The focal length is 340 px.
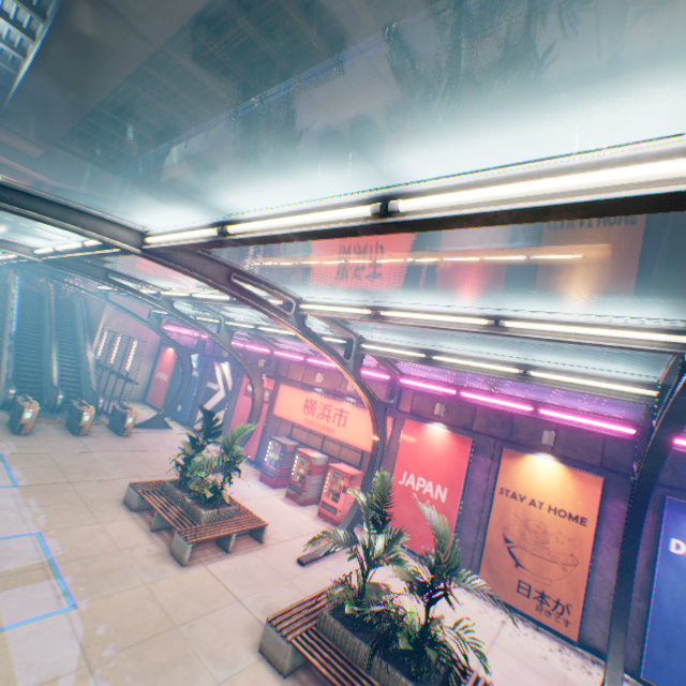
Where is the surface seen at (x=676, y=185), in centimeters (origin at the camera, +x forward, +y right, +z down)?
(171, 167, -78)

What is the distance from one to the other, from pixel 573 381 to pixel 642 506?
3.40m

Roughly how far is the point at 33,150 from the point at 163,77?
12.2 metres

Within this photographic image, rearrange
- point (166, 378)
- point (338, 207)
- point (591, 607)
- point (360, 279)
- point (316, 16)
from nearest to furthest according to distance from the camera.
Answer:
point (338, 207)
point (591, 607)
point (316, 16)
point (166, 378)
point (360, 279)

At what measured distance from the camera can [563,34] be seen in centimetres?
887

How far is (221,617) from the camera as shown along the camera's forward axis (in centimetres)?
723

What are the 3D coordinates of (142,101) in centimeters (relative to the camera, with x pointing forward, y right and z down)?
(1560, -914, -1099)

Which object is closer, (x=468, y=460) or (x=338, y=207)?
(x=338, y=207)

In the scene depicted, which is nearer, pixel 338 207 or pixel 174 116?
pixel 338 207

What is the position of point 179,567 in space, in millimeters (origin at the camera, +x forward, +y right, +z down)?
(8484, -4043, 5555)

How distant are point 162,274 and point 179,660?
25693 mm

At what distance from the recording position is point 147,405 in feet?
84.5

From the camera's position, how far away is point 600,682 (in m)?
7.55

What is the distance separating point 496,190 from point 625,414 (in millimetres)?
10625

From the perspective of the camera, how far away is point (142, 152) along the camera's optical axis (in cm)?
1992

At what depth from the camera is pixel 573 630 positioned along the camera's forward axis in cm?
914

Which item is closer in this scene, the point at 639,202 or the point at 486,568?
the point at 639,202

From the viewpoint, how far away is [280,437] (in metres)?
16.3

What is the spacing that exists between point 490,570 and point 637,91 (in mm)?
13310

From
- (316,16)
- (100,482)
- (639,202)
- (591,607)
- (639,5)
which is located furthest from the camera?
(100,482)

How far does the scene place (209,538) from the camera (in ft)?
29.7

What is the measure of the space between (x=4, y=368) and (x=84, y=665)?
19514 millimetres

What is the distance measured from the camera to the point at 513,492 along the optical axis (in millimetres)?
10664
